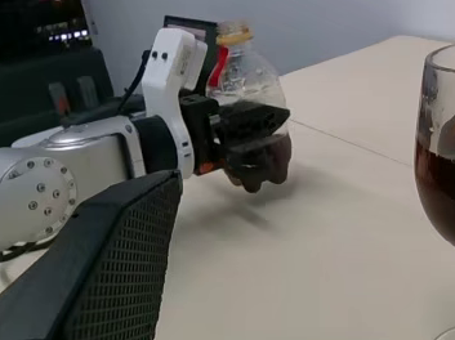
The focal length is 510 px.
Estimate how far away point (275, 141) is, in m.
0.453
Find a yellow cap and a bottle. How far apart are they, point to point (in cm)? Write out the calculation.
Yellow cap: pixel (233, 34), depth ~ 43.5 cm
Bottle: pixel (245, 76), depth ~ 44.0 cm
Gap in the image plane ~ 3.7 cm
Depth gap = 44.0 - 43.5 = 0.5 cm
Total distance = sqrt(gap in the image plane**2 + depth gap**2) = sqrt(3.7**2 + 0.5**2) = 3.7 cm
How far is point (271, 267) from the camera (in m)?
0.385
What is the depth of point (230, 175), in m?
0.461
